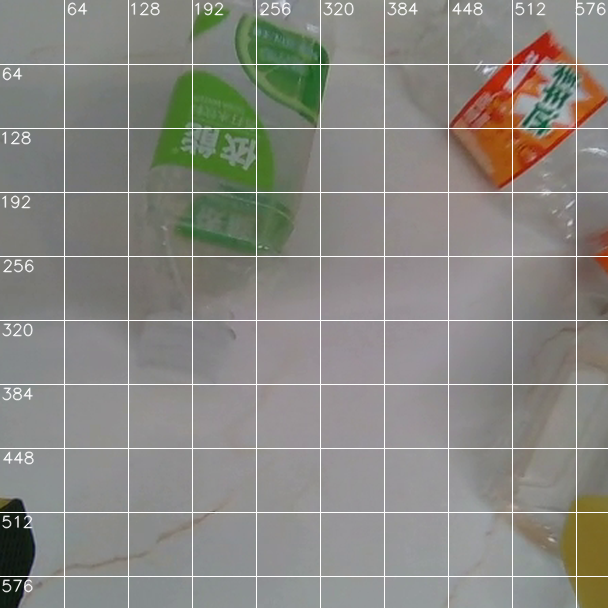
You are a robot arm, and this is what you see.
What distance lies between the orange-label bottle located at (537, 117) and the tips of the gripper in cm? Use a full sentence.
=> The orange-label bottle located at (537, 117) is located 21.0 cm from the end effector's fingertips.
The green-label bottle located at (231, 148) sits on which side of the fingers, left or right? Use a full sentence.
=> Aligning the TCP with the green-label bottle located at (231, 148) requires a shift to the left.
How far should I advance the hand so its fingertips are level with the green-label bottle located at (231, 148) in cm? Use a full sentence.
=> Projected onto the approach axis, the distance from the fingertips to the green-label bottle located at (231, 148) comes to 12.3 cm.
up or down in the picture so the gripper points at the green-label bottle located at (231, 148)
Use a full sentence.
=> In the wrist camera frame, the gripper points at the green-label bottle located at (231, 148) by going up.
